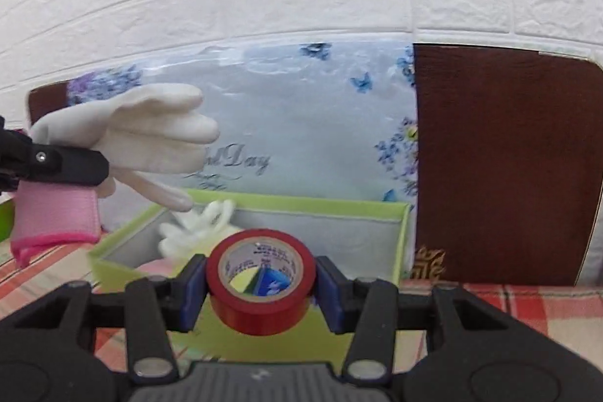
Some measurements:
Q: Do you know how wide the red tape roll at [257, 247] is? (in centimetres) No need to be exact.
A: 4
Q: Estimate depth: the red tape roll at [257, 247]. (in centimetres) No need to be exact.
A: 14
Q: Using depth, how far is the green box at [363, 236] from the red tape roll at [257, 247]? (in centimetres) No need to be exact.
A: 25
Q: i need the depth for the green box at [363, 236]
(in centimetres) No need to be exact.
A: 36
